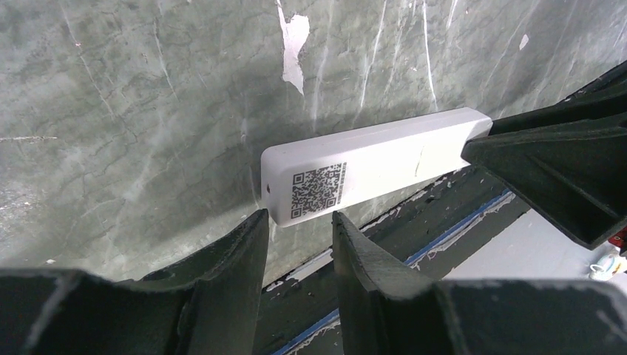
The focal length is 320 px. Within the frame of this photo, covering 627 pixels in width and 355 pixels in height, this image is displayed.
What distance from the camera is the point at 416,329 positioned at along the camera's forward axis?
0.132 ft

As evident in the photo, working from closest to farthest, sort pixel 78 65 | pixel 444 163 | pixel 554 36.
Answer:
pixel 78 65
pixel 444 163
pixel 554 36

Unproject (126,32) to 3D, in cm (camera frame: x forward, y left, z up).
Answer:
(10.7, 6.3, 5.0)

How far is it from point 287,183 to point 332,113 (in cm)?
4.8

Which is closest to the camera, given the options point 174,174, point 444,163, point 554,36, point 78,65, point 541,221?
point 78,65

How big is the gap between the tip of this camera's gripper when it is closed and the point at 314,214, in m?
0.008

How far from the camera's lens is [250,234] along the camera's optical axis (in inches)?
4.31

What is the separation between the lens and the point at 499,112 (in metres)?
0.238

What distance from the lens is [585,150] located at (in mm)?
149

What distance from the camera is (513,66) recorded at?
0.223 meters

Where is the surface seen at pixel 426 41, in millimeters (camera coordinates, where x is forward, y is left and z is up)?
(174, -62, 76)

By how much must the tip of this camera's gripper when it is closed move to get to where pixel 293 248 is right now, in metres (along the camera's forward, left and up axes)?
(0.042, 0.005, -0.024)

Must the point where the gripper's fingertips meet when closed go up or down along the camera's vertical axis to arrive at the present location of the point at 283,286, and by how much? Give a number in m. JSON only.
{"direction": "down", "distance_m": 0.050}

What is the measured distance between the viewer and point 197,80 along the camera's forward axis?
4.92 inches

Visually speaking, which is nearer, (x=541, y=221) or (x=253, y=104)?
(x=253, y=104)

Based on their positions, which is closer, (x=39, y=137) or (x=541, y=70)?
(x=39, y=137)

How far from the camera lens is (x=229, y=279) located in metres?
0.081

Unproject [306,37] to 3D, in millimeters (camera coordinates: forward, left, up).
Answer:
(140, 3, 62)

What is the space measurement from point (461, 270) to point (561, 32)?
8.59 inches

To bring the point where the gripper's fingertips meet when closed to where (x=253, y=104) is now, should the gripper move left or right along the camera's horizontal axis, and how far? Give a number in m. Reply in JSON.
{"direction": "left", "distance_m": 0.020}

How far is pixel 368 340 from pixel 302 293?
0.520 feet

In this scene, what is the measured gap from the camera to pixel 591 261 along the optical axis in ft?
2.011

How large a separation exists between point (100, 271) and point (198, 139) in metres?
0.072

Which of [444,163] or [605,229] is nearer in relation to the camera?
[605,229]

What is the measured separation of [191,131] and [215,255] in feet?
0.208

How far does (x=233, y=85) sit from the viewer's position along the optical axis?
13.2cm

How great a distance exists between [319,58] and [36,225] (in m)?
0.133
